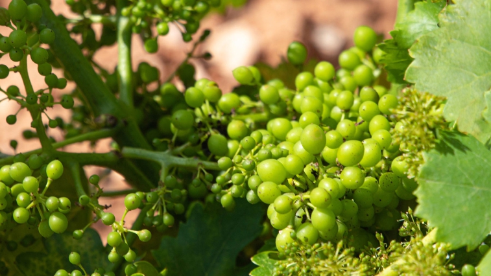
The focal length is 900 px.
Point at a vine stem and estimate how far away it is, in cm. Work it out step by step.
Position in the image: (138, 154)
Edge pixels: (55, 151), (217, 163)
Size in the image = √((217 - 55)² + (163 - 151)²) = 162 px
Physical size ≈ 6.9 cm
Depth = focal length × physical size / size in the image = 900 × 6.9 / 162 = 38.3 cm
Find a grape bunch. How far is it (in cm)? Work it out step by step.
Position in the image: (300, 147)
Edge pixels: (164, 116), (415, 182)
Size in the image = √((415 - 164)² + (182 - 116)²) = 260 px
Physical size ≈ 10.4 cm
Depth = focal length × physical size / size in the image = 900 × 10.4 / 260 = 36.0 cm
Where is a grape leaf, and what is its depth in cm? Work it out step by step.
Position in the image: (408, 38)
Edge pixels: (388, 79), (431, 2)
Size in the image = √((431 - 388)² + (79 - 2)²) = 88 px
Physical size ≈ 3.7 cm
Depth = focal length × physical size / size in the image = 900 × 3.7 / 88 = 37.8 cm
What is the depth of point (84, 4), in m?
0.432
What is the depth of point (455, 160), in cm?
32.4
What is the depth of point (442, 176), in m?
0.321
